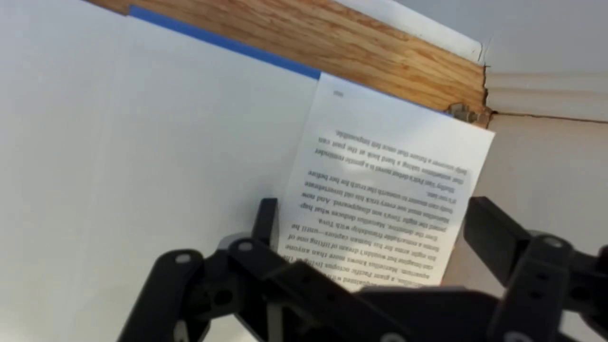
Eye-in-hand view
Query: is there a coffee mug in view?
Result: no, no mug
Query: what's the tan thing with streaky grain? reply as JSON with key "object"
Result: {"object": "wooden surface"}
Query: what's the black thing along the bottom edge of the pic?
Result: robot gripper
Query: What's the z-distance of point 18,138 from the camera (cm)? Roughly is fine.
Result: It's roughly 14cm from the lens.
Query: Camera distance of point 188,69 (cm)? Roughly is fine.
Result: It's roughly 14cm from the lens.
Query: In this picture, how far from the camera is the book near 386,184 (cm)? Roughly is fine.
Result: Depth: 17cm.
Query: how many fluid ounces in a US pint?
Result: A US pint is 16 US fluid ounces.
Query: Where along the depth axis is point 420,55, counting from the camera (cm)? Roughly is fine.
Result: 24cm from the camera.
